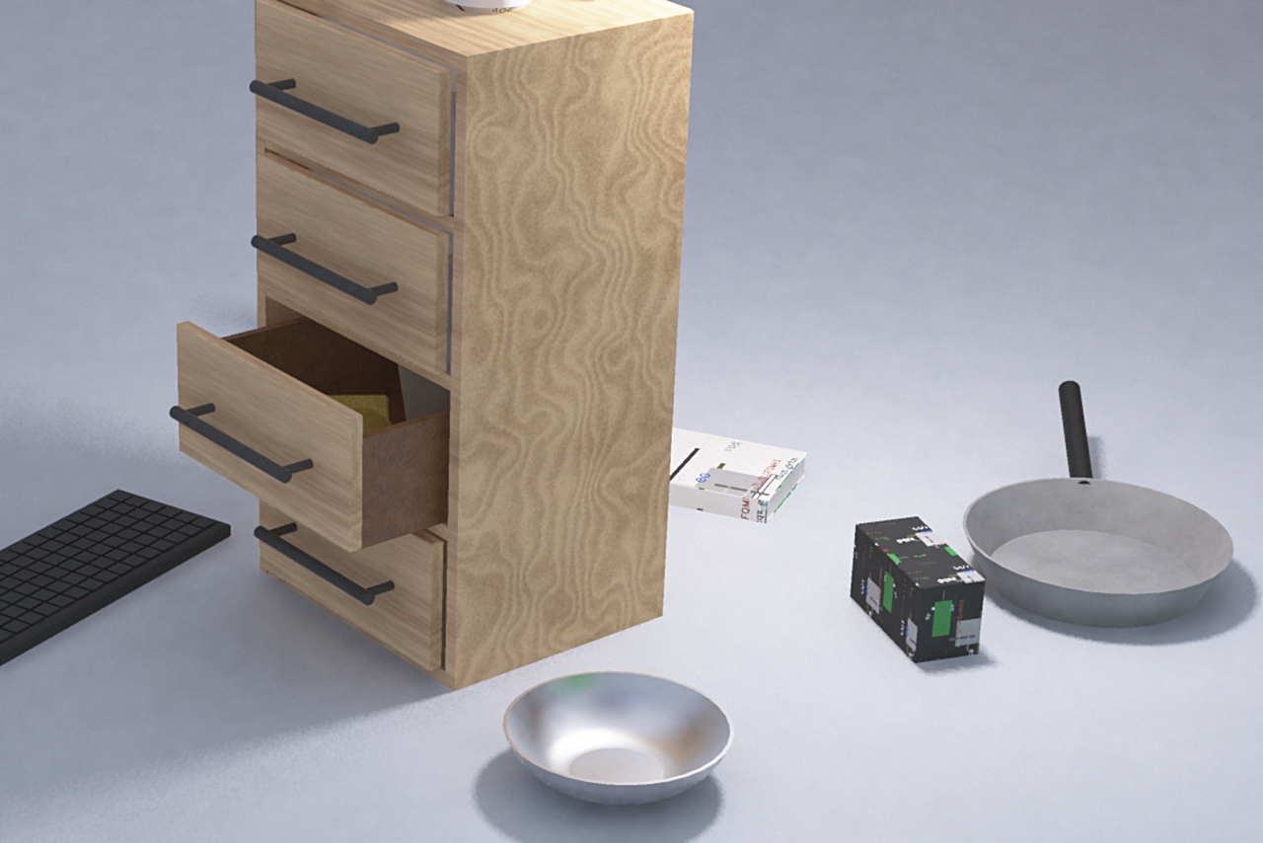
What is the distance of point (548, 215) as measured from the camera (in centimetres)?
230.8

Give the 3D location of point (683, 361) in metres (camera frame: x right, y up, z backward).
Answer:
(0.054, 0.062, -3.088)

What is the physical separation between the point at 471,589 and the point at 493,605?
0.106 feet

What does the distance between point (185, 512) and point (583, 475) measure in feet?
1.414

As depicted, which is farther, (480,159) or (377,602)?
(377,602)

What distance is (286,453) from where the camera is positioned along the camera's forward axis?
2347 millimetres

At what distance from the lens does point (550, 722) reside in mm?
2331

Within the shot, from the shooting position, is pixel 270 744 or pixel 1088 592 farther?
pixel 1088 592

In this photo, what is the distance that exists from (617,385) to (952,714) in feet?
1.255

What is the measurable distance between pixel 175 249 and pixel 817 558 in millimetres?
1002

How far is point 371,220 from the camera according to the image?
2.325 metres

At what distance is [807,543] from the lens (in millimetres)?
2697

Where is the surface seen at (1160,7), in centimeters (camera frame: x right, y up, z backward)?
(79.9, 62.5, -447.1)

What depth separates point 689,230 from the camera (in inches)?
136.32

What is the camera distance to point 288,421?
7.657 feet

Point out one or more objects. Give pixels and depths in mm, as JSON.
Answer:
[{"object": "box", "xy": [917, 589], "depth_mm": 2468}, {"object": "bowl", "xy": [618, 735], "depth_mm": 2343}]

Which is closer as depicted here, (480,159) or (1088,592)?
(480,159)

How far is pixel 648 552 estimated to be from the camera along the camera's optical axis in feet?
8.245
